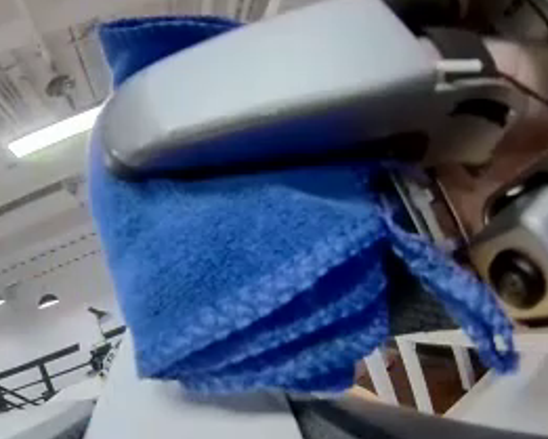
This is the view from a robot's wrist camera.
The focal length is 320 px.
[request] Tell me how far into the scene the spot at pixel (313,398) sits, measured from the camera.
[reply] 0.078 metres
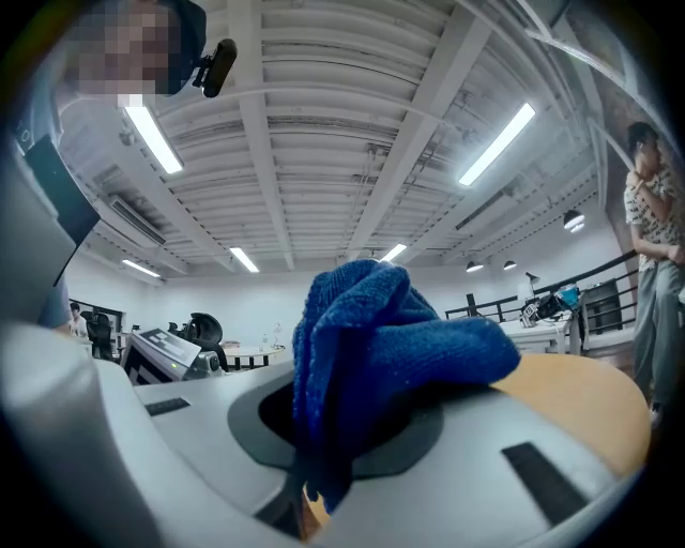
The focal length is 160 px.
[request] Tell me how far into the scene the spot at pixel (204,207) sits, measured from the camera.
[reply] 2.035 metres
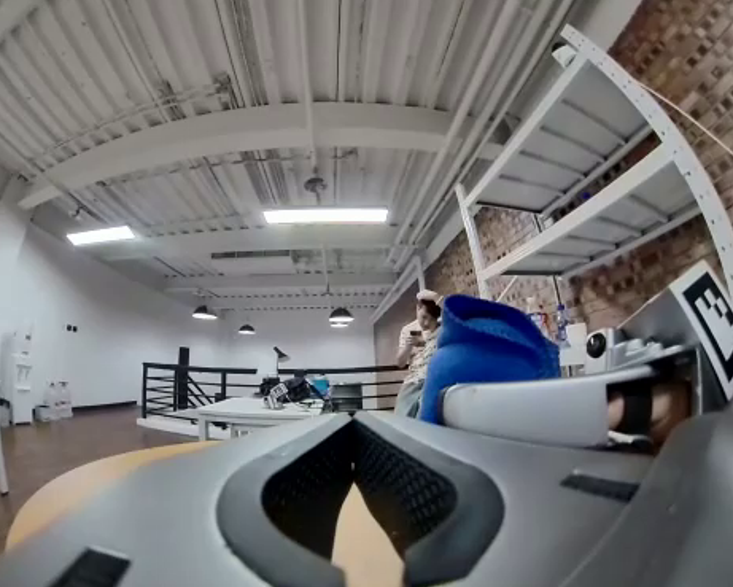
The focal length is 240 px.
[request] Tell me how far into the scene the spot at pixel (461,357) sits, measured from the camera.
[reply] 0.121 metres
